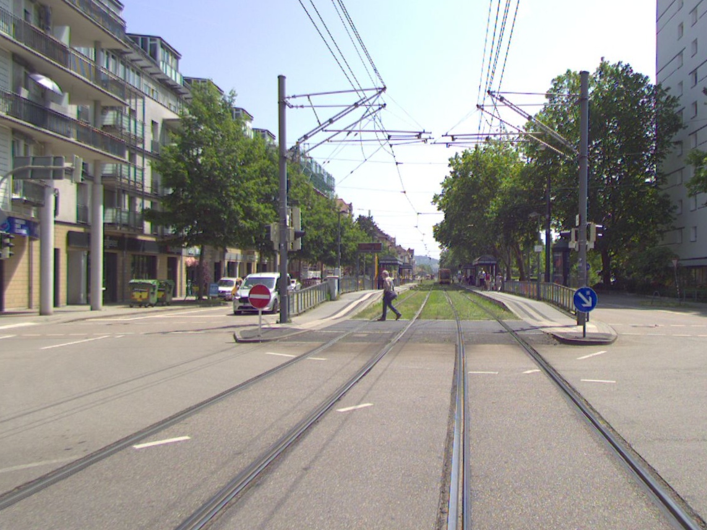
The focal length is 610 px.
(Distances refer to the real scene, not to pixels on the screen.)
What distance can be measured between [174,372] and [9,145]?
18140 mm

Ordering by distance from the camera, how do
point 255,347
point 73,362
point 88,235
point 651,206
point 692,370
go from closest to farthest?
point 692,370, point 73,362, point 255,347, point 88,235, point 651,206

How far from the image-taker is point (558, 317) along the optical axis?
21.9 meters

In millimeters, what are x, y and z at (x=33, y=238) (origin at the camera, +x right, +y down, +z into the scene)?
(-14797, -1194, 29871)

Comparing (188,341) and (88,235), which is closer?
(188,341)

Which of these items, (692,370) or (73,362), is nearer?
(692,370)

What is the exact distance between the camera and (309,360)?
11037 mm

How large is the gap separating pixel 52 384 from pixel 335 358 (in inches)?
176

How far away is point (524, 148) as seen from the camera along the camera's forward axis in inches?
2961

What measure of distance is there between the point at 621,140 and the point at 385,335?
4884cm

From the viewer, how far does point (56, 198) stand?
28159 millimetres

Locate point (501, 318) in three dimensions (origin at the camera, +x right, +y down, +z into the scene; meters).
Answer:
(5.42, 1.87, 22.01)

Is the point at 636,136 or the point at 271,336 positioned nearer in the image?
the point at 271,336

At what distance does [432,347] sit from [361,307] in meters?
13.5

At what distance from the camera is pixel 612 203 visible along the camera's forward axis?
55.9 m

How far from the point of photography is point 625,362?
10242mm

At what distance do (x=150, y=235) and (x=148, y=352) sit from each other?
32770 mm

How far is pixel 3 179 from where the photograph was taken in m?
23.8

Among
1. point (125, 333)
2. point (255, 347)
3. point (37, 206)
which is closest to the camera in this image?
point (255, 347)

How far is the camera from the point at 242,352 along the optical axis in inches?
491

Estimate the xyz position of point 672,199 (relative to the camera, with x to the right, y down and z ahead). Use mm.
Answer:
(29884, -5897, 55393)

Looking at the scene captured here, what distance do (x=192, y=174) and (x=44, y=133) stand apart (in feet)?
46.4

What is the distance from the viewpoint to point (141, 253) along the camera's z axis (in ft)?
142
